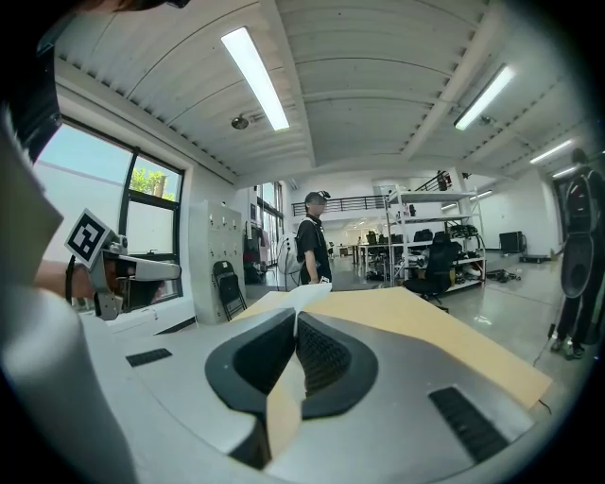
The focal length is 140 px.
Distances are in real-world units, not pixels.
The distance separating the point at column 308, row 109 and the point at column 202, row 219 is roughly 206 cm.
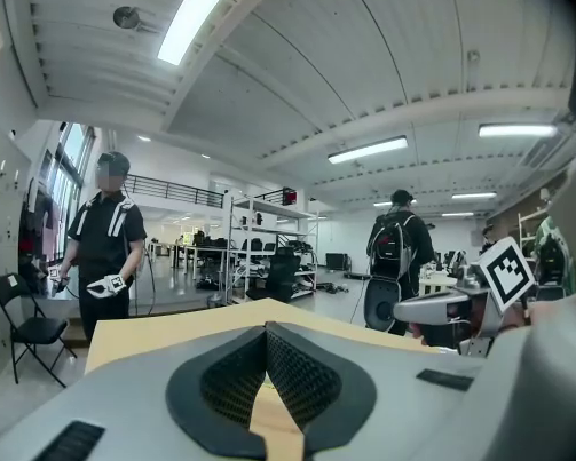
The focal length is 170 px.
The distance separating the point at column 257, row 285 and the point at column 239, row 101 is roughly 257 cm.
